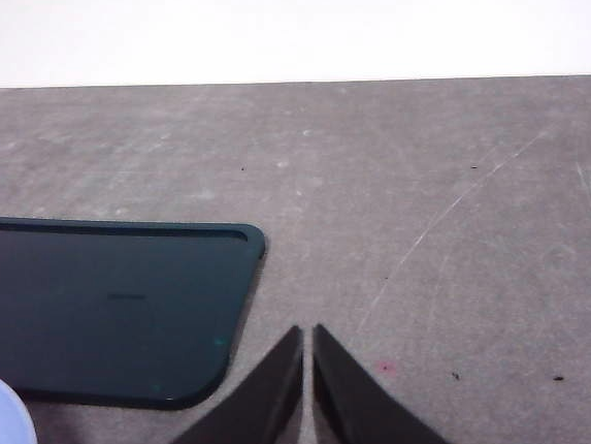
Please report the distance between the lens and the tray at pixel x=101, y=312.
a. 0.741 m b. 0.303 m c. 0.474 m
b
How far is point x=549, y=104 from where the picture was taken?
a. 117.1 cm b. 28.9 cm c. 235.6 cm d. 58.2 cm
d
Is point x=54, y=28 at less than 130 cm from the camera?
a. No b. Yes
b
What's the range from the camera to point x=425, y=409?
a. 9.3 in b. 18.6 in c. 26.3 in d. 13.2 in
a
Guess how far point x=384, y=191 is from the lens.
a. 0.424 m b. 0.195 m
a
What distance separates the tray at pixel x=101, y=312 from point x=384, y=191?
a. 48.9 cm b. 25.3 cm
b
